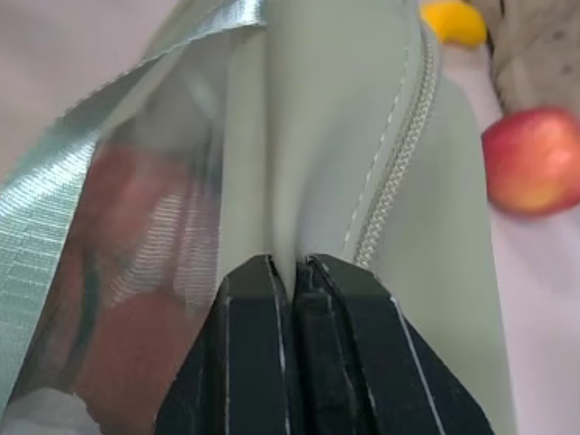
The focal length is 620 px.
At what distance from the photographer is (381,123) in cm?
12.2

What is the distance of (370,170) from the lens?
0.118m

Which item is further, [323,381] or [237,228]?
[237,228]

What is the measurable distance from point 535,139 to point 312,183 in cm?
37.6

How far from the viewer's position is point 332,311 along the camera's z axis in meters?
0.078

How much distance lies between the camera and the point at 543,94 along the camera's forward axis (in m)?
0.520

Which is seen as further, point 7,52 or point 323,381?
point 7,52

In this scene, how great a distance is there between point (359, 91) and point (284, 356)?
67mm

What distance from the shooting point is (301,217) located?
0.337 feet

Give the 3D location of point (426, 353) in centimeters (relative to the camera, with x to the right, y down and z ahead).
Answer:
(1.5, 1.5, 7.1)

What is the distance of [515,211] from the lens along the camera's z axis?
1.477ft

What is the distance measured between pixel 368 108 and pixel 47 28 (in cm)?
22.2

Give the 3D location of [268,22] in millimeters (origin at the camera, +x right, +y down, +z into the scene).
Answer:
(-5, -42, 131)

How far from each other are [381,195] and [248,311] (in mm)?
52

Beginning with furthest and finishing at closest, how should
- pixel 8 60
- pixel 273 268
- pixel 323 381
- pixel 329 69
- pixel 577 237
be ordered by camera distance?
1. pixel 577 237
2. pixel 8 60
3. pixel 329 69
4. pixel 273 268
5. pixel 323 381

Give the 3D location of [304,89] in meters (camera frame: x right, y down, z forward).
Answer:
(0.002, -0.024, 0.114)

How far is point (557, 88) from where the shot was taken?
1.705 ft

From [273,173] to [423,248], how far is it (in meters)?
0.040

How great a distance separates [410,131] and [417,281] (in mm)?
30

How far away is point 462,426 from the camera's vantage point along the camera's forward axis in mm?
64

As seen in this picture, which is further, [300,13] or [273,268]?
[300,13]

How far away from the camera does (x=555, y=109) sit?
1.490ft

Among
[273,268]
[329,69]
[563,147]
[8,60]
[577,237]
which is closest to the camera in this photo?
[273,268]
